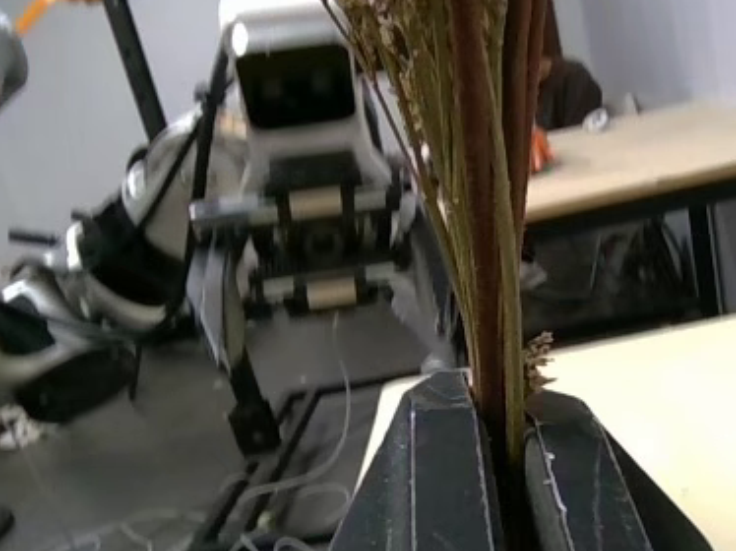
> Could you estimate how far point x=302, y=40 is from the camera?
Point x=302, y=40 sits about 26.2 cm away.
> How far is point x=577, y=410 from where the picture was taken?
Somewhere near 7.7 cm.
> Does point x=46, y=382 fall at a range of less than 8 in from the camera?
No
